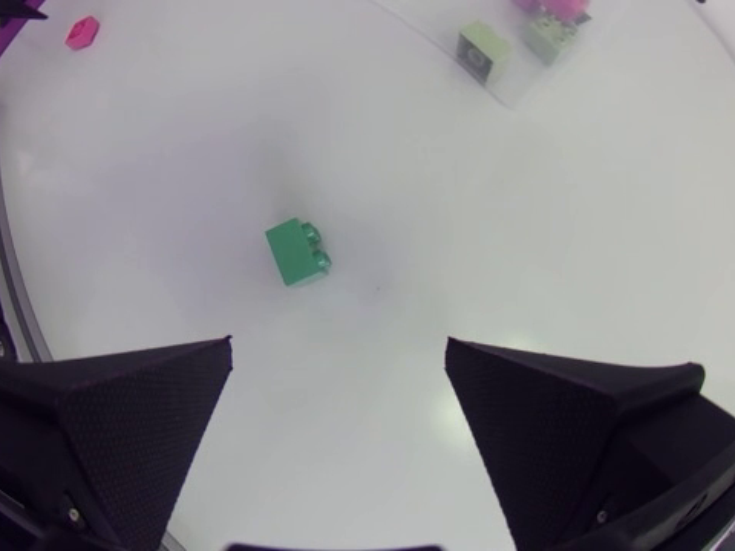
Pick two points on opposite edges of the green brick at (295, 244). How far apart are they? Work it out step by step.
Actual span ≈ 3.3 cm
Endpoints: (286, 220), (309, 278)
Apparent span = √((309 − 286)² + (278 − 220)²) = 62 px
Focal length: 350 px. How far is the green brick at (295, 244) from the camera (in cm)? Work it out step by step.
Distance from the camera = focal length × actual span ÷ apparent span = 350 × 3.3 ÷ 62 = 18.6 cm
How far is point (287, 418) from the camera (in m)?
0.199
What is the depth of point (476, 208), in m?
0.198
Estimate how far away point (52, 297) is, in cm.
23.0
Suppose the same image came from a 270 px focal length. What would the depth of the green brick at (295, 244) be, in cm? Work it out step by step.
Distance from the camera = focal length × actual span ÷ apparent span = 270 × 3.3 ÷ 62 = 14.4 cm
